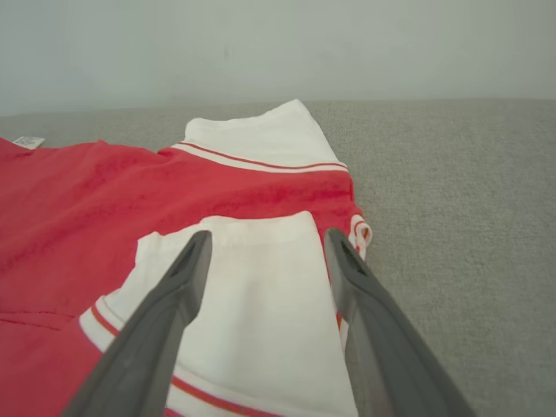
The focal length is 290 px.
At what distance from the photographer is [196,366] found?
0.13 metres

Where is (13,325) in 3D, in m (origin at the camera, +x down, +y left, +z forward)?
(0.072, 0.164, 0.162)

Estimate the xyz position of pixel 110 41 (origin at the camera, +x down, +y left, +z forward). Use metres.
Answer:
(-0.262, 0.262, 0.451)

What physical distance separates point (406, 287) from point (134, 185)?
21.3cm

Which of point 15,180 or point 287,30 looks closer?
point 15,180

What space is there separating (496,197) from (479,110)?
0.13 m

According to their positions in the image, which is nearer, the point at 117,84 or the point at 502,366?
the point at 502,366

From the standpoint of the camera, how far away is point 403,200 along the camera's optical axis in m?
0.21

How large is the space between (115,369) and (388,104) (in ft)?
1.11

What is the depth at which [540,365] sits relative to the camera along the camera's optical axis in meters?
0.13

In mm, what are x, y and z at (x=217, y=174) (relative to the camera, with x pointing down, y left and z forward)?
(-28, 49, 232)

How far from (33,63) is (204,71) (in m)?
0.32

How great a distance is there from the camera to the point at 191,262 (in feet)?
0.29

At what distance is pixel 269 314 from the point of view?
15.2 cm

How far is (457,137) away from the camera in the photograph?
25.2 cm

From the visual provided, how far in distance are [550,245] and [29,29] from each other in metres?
0.71

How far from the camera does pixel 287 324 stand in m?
0.15

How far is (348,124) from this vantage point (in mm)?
286

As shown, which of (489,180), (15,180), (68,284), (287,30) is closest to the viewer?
(68,284)

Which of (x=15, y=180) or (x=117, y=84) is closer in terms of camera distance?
(x=15, y=180)

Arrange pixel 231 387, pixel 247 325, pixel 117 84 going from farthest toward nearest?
pixel 117 84 → pixel 247 325 → pixel 231 387

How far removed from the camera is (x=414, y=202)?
204mm

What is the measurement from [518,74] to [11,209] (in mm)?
610
